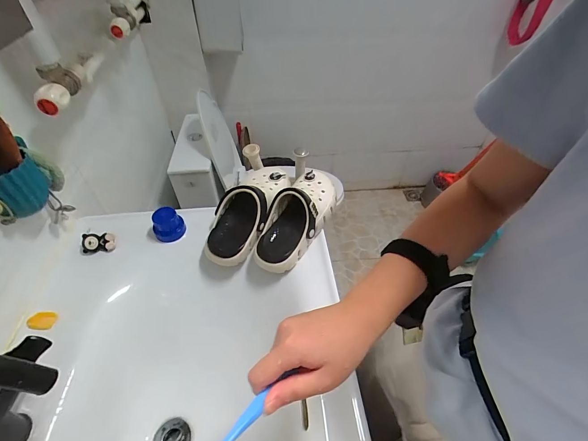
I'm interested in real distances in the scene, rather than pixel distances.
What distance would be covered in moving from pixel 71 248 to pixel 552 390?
732mm

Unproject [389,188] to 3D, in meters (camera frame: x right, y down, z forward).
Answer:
(0.626, -0.207, 2.005)

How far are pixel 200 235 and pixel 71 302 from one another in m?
0.250

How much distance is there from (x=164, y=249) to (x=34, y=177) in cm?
24.4

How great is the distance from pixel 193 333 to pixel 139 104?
2.728ft

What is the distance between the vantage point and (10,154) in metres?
0.431

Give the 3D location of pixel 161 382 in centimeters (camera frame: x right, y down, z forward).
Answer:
(-24.0, 29.4, 55.7)

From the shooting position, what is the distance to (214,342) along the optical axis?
0.614 m

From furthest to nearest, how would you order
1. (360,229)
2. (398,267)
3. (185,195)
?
(360,229), (185,195), (398,267)

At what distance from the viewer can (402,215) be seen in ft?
6.165

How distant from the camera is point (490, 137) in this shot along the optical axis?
194.3 cm

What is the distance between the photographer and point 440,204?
344 mm

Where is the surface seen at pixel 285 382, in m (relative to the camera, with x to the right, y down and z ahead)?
(-0.007, 0.131, 0.247)

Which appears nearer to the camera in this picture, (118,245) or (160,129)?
(118,245)

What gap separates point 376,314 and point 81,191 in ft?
2.448

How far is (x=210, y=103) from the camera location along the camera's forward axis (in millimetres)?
1107

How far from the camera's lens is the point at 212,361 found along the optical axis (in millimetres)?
600

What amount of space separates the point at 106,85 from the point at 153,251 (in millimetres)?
611

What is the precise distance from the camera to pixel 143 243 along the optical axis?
62.1cm

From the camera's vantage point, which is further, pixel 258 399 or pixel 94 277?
pixel 94 277

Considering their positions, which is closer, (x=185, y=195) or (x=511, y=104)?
(x=511, y=104)

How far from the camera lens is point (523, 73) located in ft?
0.743

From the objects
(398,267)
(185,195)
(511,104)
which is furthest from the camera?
(185,195)
